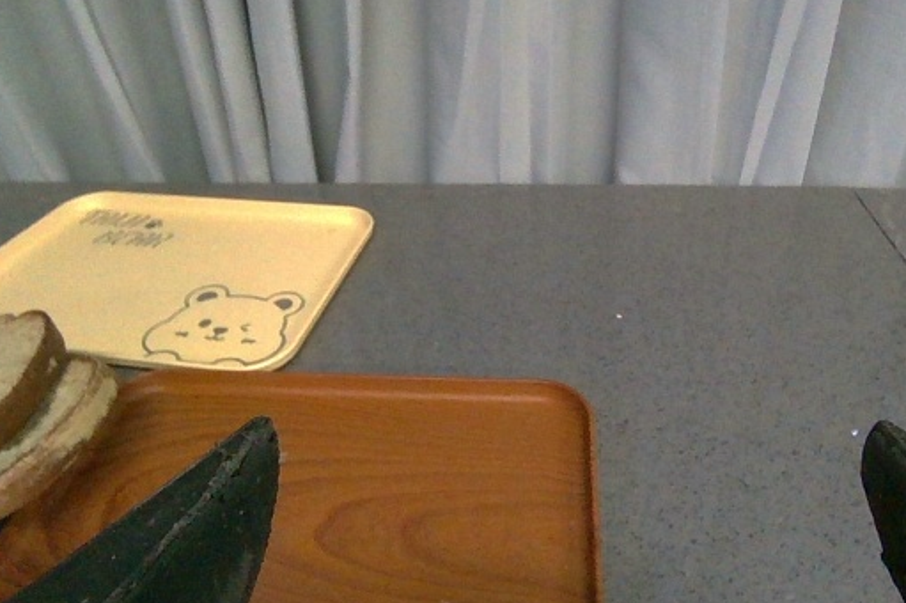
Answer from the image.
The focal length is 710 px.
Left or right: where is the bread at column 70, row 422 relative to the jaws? Left
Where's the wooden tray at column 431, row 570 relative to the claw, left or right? Left
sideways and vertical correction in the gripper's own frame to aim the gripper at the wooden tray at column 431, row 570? Left by 4.8 cm, then down by 22.5 cm
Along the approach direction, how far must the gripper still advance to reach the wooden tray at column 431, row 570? Approximately 15.1 cm
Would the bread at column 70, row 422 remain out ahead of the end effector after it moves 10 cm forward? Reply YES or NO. YES
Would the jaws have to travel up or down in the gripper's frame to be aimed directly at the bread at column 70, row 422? Down
